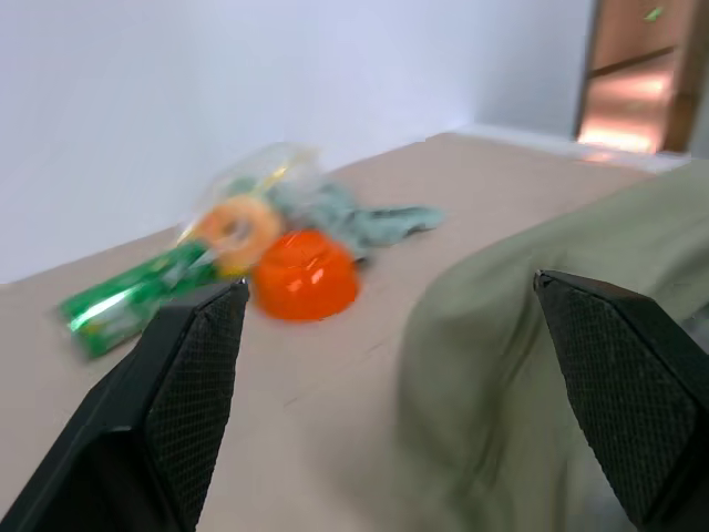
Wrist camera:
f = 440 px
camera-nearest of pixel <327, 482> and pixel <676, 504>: pixel <676, 504>
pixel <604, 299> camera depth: 78 millimetres
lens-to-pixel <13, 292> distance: 488 millimetres
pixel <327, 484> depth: 255 millimetres
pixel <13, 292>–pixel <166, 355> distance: 556 millimetres
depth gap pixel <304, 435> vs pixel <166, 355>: 222 millimetres
